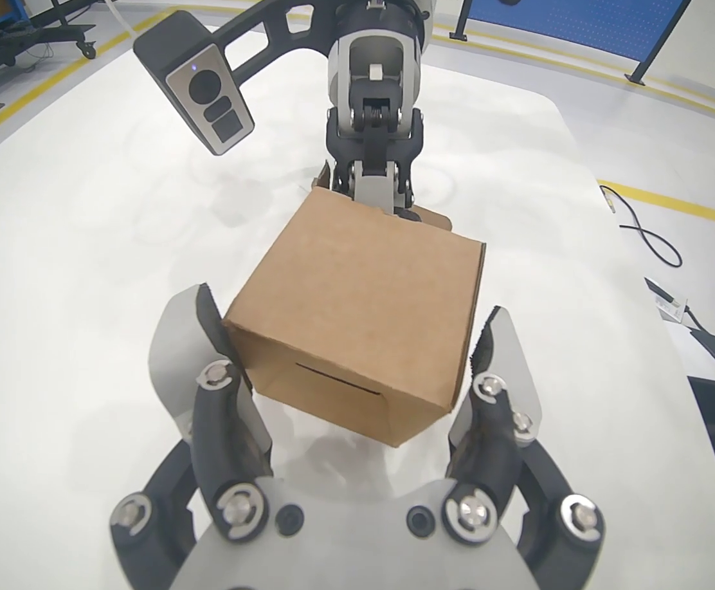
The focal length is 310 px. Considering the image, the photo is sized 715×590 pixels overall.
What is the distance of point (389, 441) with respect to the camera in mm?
148

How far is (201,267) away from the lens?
8.18 inches

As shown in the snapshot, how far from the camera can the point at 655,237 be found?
1243 millimetres

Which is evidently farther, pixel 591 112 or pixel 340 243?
pixel 591 112

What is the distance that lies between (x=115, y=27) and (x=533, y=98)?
2963 millimetres

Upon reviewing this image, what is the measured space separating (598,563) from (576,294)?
0.585 ft

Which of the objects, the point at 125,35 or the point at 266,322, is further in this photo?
the point at 125,35

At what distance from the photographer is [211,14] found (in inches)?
87.97

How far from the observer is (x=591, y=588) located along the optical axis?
130 mm

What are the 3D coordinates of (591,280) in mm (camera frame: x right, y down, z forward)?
(197, -12, 252)

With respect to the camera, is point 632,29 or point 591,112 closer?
point 591,112

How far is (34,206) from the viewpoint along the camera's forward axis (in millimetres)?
220

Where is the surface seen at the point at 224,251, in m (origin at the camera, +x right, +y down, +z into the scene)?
(-0.095, -0.031, 0.218)

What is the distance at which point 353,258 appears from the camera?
0.396 ft

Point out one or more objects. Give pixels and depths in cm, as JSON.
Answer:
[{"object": "carton", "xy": [358, 305], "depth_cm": 10.8}]

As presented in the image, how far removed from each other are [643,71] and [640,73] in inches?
1.16

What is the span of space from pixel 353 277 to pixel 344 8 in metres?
0.17

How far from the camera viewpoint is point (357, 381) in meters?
0.10
